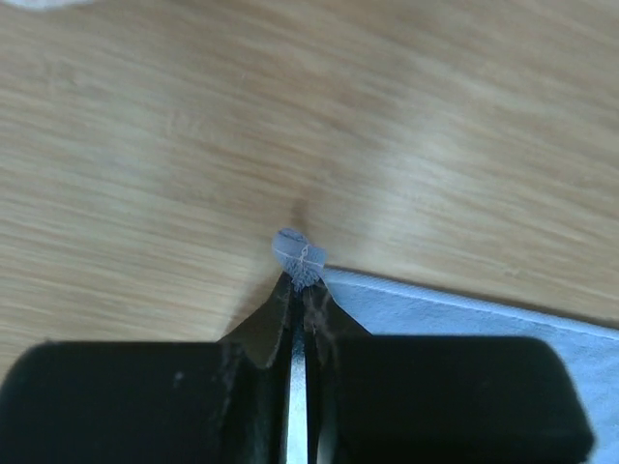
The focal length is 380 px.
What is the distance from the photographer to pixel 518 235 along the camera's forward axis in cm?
15.8

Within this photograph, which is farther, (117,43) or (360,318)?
(360,318)

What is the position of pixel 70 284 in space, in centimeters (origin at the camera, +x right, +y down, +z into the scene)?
(-10.2, 2.1, 15.9)

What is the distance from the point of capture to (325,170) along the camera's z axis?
5.46 inches

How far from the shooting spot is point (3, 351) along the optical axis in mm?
177

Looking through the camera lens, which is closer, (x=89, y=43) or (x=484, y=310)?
(x=89, y=43)

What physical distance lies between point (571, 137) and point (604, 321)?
0.106 meters

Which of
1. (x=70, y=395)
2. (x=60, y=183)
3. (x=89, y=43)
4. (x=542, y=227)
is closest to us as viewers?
(x=70, y=395)

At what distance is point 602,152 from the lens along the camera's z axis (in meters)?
0.140

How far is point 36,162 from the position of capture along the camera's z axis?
131mm

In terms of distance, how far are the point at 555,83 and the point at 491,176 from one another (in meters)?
0.036

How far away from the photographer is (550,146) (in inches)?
5.42

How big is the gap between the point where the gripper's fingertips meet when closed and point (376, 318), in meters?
0.046

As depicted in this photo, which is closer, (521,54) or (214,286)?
(521,54)

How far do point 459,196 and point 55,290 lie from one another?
0.172 meters

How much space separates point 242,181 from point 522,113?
0.334 feet

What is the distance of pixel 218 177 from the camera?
0.138 metres

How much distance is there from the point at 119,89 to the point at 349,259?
10.4 centimetres

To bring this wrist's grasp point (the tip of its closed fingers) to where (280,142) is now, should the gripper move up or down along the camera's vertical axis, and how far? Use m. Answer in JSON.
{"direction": "up", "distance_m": 0.050}

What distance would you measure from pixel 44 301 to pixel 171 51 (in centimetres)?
12.2

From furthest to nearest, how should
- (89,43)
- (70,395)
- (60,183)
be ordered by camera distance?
(60,183)
(89,43)
(70,395)

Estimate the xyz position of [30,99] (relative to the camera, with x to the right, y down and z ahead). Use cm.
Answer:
(-9.0, -4.3, 12.1)

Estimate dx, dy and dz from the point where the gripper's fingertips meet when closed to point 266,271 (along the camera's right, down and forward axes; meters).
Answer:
(-0.015, -0.003, 0.011)

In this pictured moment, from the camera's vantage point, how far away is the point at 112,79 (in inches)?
4.68

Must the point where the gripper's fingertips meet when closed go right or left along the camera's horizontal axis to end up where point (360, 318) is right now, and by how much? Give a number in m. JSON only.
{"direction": "right", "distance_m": 0.026}

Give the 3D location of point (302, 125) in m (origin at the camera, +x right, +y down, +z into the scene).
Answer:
(-0.003, -0.037, 0.130)

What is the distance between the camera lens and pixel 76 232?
147 millimetres
